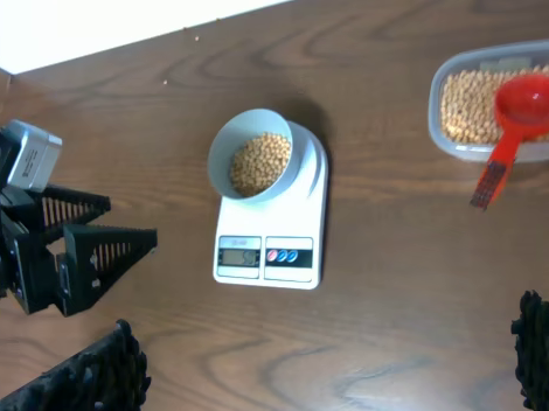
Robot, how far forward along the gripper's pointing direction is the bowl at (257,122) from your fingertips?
Approx. 0.417 m
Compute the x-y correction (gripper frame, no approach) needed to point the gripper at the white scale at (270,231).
0.060 m to the left; 0.160 m down
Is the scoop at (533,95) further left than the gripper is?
Nope
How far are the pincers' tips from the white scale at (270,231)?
Approx. 0.400 m
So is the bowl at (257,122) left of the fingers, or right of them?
Left
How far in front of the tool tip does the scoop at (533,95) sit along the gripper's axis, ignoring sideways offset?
Approx. 0.319 m
